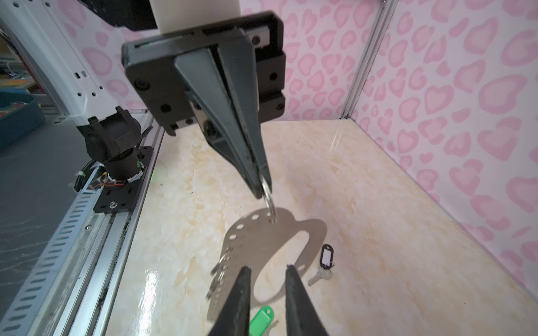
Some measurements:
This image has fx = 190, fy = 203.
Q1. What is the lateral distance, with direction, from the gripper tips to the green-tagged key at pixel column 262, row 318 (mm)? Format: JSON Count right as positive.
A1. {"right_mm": -6}

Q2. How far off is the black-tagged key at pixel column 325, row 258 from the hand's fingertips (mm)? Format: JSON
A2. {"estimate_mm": 303}

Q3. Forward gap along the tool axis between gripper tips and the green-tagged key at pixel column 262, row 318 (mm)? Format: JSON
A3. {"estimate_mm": 95}

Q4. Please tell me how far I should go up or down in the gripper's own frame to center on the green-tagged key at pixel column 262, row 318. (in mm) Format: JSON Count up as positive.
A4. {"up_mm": -226}

